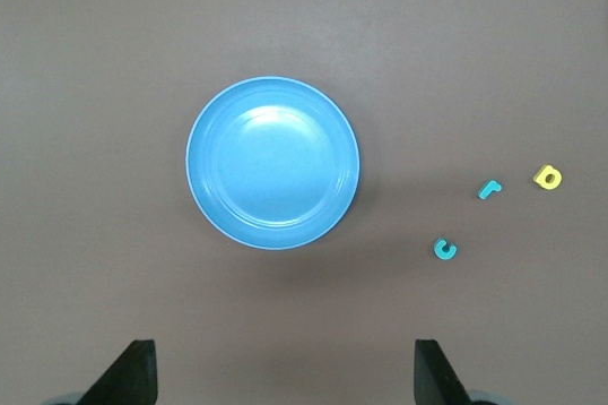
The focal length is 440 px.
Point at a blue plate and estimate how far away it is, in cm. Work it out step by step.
Pixel: (274, 162)
Opposite edges: (185, 163), (359, 163)
Size in the image = 359 - 185 = 174 px
True size ~ 19.8 cm
Depth = focal length * true size / size in the image = 440 * 19.8 / 174 = 50.1 cm
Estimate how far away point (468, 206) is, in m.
0.515
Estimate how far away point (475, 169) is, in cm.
50.7
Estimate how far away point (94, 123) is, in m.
0.522
